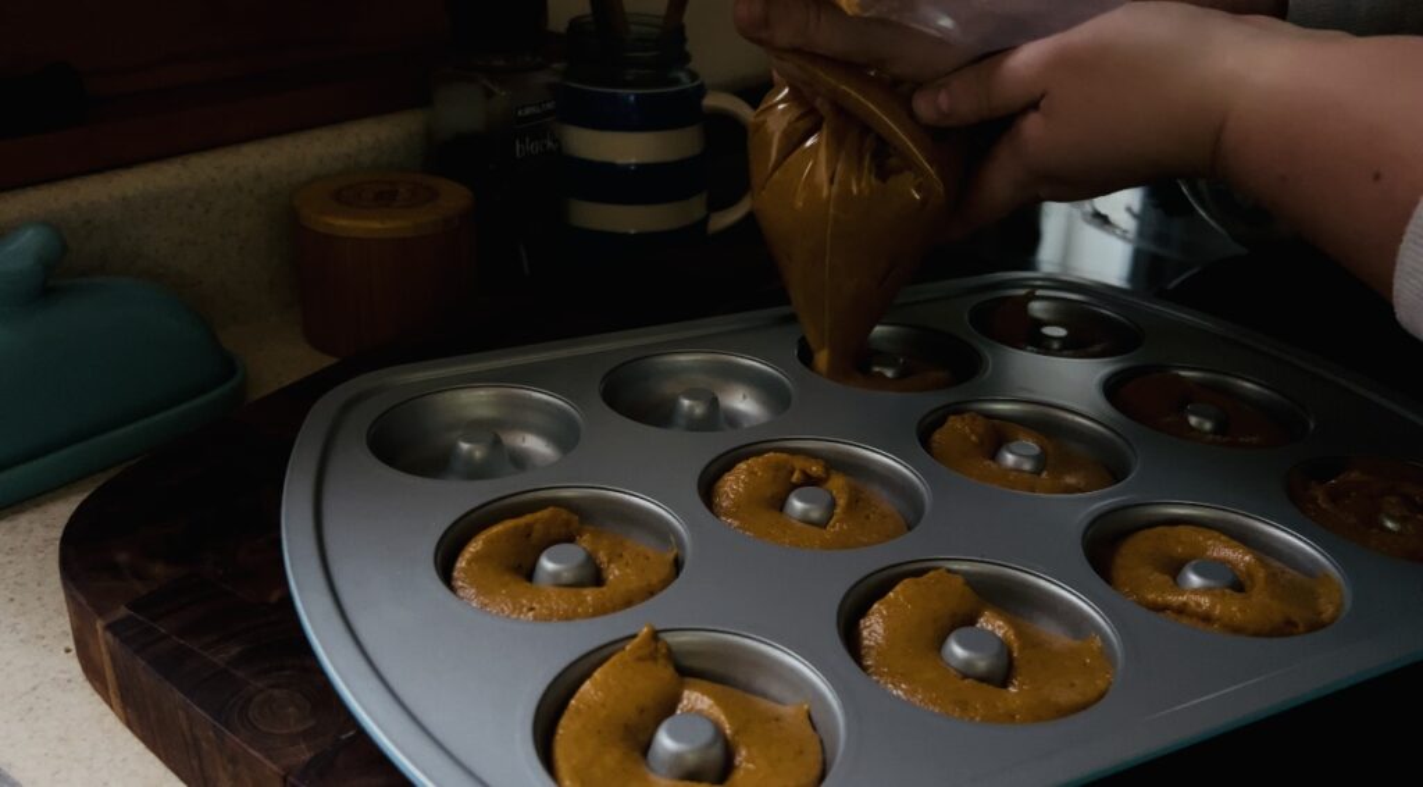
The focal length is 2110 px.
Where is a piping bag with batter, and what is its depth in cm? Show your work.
Location: (846, 205)
Endpoints: (830, 60), (867, 384)
Size in the image = √((867 - 830)² + (384 - 60)²) = 326 px
Physical size ≈ 13.3 cm
Distance = focal length · physical size / size in the image = 2110 · 13.3 / 326 = 86.1 cm
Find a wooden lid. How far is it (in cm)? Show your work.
Location: (381, 203)
Endpoints: (292, 205), (473, 203)
Size in the image = √((473 - 292)² + (205 - 203)²) = 181 px
Physical size ≈ 8.1 cm
Distance = focal length · physical size / size in the image = 2110 · 8.1 / 181 = 94.4 cm
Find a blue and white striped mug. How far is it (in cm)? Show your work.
Location: (638, 136)
Endpoints: (589, 17), (663, 237)
Size in the image = √((663 - 589)² + (237 - 17)²) = 232 px
Physical size ≈ 11.1 cm
Distance = focal length · physical size / size in the image = 2110 · 11.1 / 232 = 101.0 cm
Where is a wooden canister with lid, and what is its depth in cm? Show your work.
Location: (381, 257)
Endpoints: (302, 320), (469, 189)
Size in the image = √((469 - 302)² + (320 - 189)²) = 212 px
Physical size ≈ 9.5 cm
Distance = focal length · physical size / size in the image = 2110 · 9.5 / 212 = 94.6 cm
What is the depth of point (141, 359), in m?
0.852
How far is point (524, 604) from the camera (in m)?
0.752
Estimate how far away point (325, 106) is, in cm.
98.6
